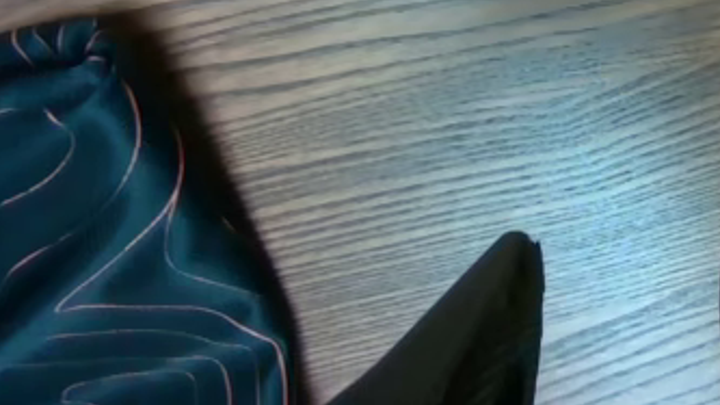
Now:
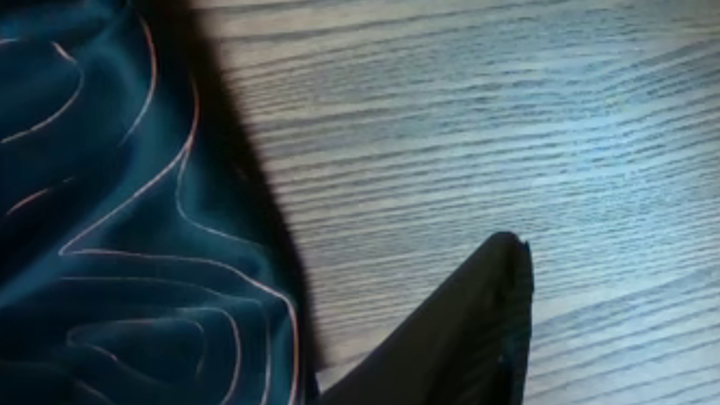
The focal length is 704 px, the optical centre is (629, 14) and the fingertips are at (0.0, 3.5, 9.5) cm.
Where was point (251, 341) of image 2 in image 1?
[242, 388]
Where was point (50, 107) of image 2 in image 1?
[45, 169]
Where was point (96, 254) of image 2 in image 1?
[90, 309]
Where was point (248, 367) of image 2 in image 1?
out of view
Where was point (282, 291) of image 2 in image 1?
[271, 335]
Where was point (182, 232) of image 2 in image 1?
[172, 282]
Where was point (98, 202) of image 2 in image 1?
[92, 258]
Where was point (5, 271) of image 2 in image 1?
[4, 332]
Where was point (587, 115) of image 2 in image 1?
[557, 147]
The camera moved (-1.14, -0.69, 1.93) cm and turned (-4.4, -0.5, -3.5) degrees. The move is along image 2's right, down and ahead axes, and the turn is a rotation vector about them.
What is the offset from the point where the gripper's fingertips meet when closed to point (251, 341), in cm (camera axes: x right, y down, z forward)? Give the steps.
Match in image 1: (242, 388)
Lens distortion: small
Without the rotation = (242, 388) rotated by (4.4, 0.5, 3.5) degrees = (244, 297)
Parallax in y = 297 − 341 = -44 px
Pixels from centre = 297 − 14 = 283 px
Depth = (focal length × move down − pixels from centre × move ahead) ÷ parallax = (704 × (-0.69) − 283 × 1.93) ÷ (-44) = (-485.76 − 546.19) ÷ (-44) = -1031.95 ÷ (-44) = 23.5 cm
Right of the camera ≈ -12.8 cm
Down from the camera ≈ 11.0 cm
Offset = (right, down, depth) − fingertips = (-12.8, 11.0, 23.5) − (0.0, 3.5, 9.5) = (-12.8, 7.5, 14.0) cm
Is that point where the fingertips would close? no
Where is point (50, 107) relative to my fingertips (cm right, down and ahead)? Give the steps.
Match in image 1: (45, 169)
Lens distortion: small
Without the rotation = (45, 169) rotated by (4.4, 0.5, 3.5) degrees = (56, 77)
Parallax in y = 77 − 107 = -30 px
Pixels from centre = 77 − 14 = 63 px
Depth = (focal length × move down − pixels from centre × move ahead) ÷ parallax = (704 × (-0.69) − 63 × 1.93) ÷ (-30) = (-485.76 − 121.59) ÷ (-30) = -607.35 ÷ (-30) = 20.2 cm
Right of the camera ≈ -16.8 cm
Down from the camera ≈ 2.7 cm
Offset = (right, down, depth) − fingertips = (-16.8, 2.7, 20.2) − (0.0, 3.5, 9.5) = (-16.8, -0.8, 10.7) cm
Is that point where the fingertips would close? no
